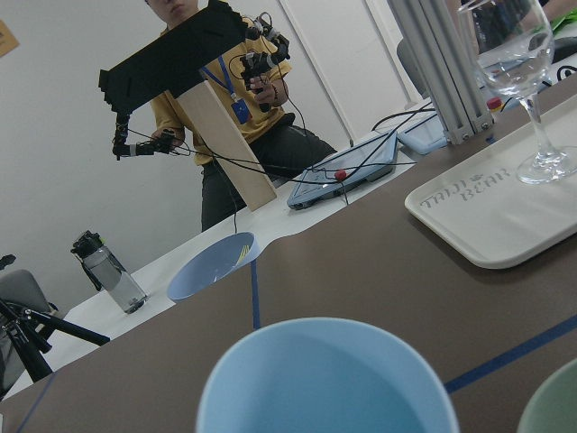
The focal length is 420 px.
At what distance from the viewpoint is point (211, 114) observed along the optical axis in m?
1.184

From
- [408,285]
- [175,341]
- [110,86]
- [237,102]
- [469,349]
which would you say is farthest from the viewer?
[237,102]

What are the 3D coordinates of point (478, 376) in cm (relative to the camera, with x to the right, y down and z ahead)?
(13.6, 11.3, 30.1)

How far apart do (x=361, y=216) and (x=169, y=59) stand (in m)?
0.790

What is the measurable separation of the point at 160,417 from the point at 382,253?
310mm

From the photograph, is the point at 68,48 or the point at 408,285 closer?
the point at 408,285

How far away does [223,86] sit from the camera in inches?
66.49

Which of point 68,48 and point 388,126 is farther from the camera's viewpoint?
point 68,48

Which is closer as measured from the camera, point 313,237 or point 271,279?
point 271,279

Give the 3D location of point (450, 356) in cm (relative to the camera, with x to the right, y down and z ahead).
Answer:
(12.6, 10.8, 32.8)

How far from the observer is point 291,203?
1.072 meters

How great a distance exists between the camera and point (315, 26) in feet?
7.682

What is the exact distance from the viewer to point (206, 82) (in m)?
1.164

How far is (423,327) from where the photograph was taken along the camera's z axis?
36.9 cm

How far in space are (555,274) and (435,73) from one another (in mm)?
366

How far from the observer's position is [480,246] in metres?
0.416

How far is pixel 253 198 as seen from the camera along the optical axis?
1269mm

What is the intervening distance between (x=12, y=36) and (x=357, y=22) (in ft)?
6.023

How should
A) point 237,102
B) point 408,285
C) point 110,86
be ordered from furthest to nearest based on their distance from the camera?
point 237,102 > point 110,86 > point 408,285

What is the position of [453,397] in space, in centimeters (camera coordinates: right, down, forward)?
(11.7, 12.7, 29.8)

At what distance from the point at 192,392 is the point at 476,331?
0.307m

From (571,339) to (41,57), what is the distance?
2.603 metres

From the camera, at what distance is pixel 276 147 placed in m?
1.545
